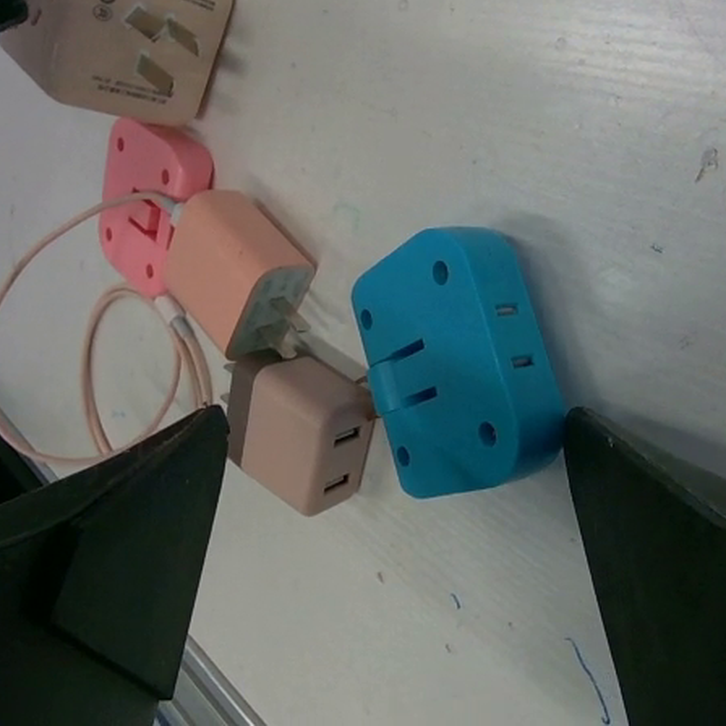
Which side of centre would the beige socket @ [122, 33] appear on in a copy of this photo wrongly mirrored left-to-right twice, left or right?
Answer:
Left.
To slide the blue plug until it touches the beige socket, which way, left or right, must the blue plug be pushed as seen in the image?
Answer:
Left.
If fog creeps into the image from the top edge, which of the blue plug or the beige socket is swallowed first?
Answer:
The beige socket.
